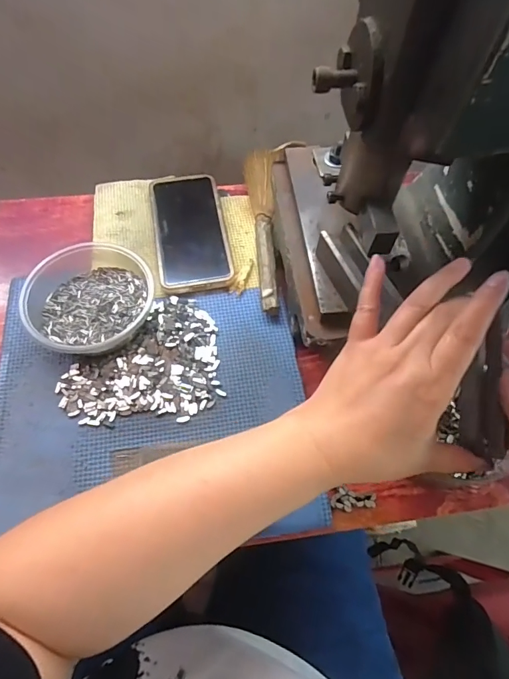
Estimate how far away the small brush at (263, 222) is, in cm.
45.1
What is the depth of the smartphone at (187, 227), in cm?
44.9
